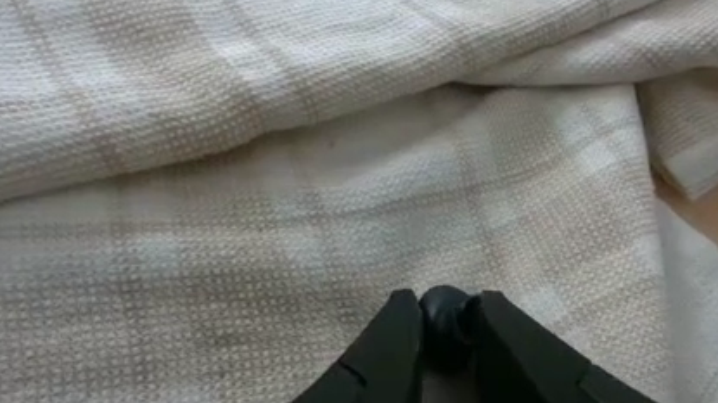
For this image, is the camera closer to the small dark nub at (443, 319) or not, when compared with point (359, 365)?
Nope

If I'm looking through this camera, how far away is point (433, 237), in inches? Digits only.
4.4

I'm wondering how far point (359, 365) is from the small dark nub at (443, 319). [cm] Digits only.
2.9

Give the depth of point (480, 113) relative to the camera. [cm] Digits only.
12.6

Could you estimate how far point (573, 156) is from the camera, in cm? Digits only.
12.1

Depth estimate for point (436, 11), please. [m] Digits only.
0.130

